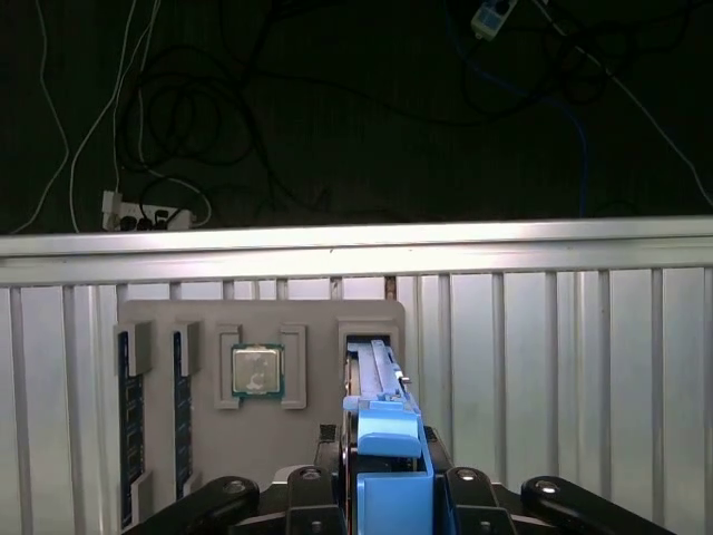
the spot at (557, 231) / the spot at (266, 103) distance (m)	0.997
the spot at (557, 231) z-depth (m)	0.324
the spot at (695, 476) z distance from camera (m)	0.332
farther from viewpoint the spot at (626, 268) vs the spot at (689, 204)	spot at (689, 204)
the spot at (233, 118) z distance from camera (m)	1.149
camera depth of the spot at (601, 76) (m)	1.149
